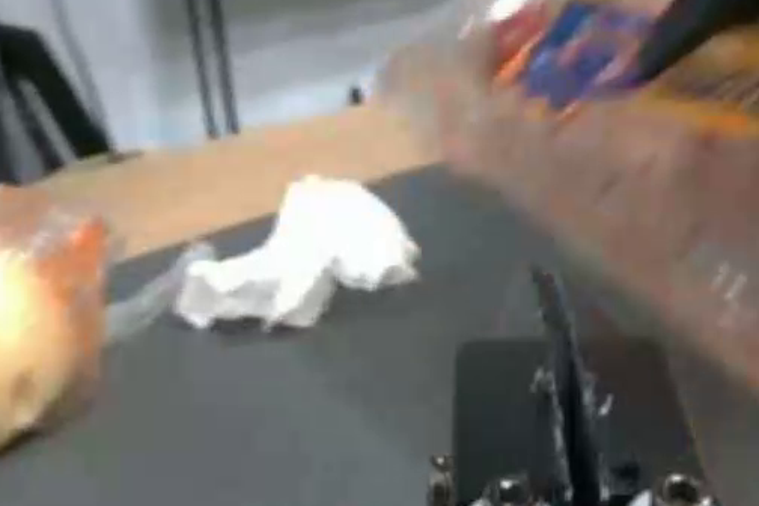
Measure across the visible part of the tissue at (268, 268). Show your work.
Physical span ≈ 10.8 cm
Endpoints: (174, 311), (395, 212)
Span in the image = √((395 − 174)² + (311 − 212)²) = 242 px
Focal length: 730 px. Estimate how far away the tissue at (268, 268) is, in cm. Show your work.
Distance from the camera = focal length × physical span / span in the image = 730 × 10.8 / 242 = 32.6 cm
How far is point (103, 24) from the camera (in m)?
2.503
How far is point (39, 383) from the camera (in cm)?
26.0
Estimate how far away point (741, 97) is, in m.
0.217
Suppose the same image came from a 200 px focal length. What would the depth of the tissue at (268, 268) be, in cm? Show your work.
Distance from the camera = focal length × physical span / span in the image = 200 × 10.8 / 242 = 8.9 cm
